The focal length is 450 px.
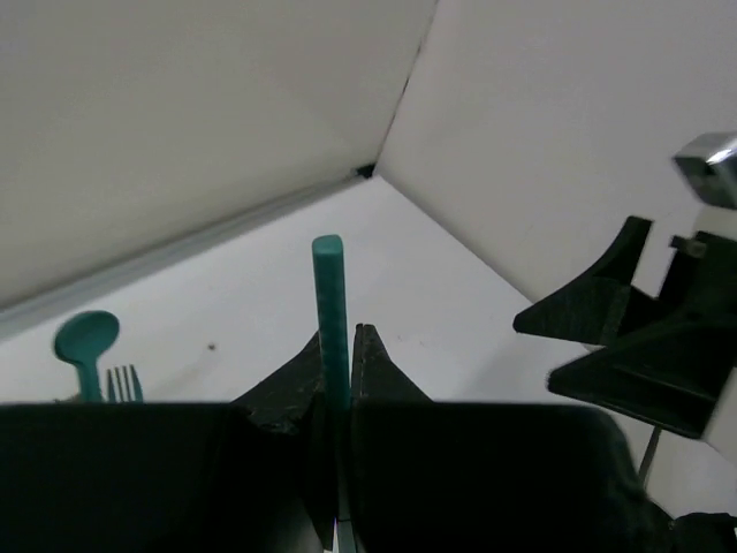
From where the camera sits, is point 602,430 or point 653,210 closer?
point 602,430

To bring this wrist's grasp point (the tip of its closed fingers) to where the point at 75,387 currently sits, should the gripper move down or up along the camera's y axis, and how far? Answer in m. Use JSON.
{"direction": "down", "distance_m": 0.106}

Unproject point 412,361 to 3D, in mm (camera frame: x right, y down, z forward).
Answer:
(67, 123, 689)

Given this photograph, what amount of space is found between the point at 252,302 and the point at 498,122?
0.505 meters

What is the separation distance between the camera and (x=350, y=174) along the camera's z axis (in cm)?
96.0

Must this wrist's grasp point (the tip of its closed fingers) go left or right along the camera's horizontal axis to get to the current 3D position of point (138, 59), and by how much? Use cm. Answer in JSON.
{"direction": "left", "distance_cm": 23.1}

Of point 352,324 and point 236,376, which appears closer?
point 236,376

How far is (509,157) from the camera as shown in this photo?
2.568ft

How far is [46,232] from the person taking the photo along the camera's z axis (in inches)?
20.74

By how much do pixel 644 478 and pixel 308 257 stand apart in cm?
62.4

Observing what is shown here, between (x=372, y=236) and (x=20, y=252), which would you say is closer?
(x=20, y=252)

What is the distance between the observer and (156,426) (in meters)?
0.033

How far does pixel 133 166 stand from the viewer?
0.550 meters

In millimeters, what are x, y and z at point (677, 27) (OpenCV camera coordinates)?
(390, -320, 565)

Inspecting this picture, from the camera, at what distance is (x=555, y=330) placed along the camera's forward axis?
1.126 ft

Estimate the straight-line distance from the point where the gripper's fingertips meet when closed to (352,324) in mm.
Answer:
552

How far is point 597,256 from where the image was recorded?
0.755 meters

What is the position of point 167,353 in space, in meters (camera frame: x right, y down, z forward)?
(-0.257, 0.093, 0.576)

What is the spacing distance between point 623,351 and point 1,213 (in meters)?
0.582

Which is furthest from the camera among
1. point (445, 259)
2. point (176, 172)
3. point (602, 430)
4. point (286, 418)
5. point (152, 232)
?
point (445, 259)

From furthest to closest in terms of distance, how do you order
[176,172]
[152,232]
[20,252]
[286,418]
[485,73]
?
[485,73] > [152,232] > [176,172] > [20,252] > [286,418]

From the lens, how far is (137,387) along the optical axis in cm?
33.3

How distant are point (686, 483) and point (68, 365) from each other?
2.918 feet

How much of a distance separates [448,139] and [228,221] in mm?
428

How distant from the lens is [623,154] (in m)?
0.665

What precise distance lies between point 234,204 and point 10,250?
31.5 centimetres

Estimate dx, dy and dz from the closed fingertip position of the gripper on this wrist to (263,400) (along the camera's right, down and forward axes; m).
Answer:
(-0.013, 0.005, -0.068)
